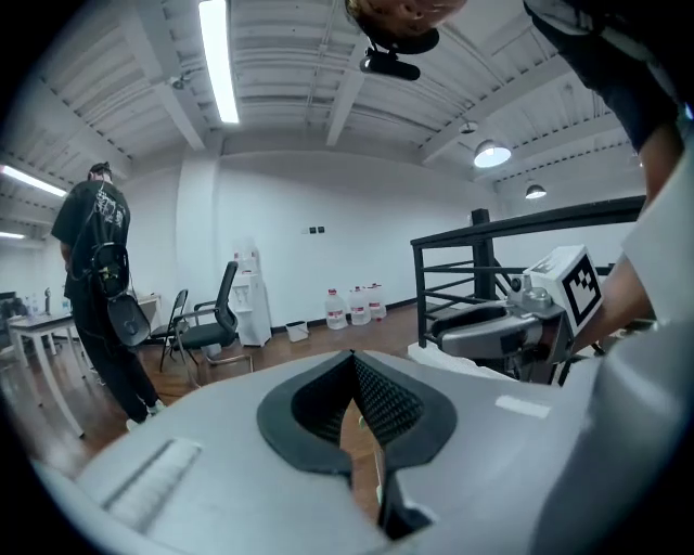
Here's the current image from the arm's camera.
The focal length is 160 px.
* **pixel <389, 206> z-depth:** 8.2 ft.
* **pixel <271, 301> → pixel <369, 284> length:** 4.7 ft.
* **pixel <462, 198> → pixel <355, 207> length:** 8.6 ft.
* **pixel <355, 207> depth from viewpoint:** 7.7 ft.
* **Euclidean distance pixel <326, 263> to pixel <389, 206>:** 4.6 ft.
* **camera-to-pixel <326, 263> distance:** 7.4 ft.
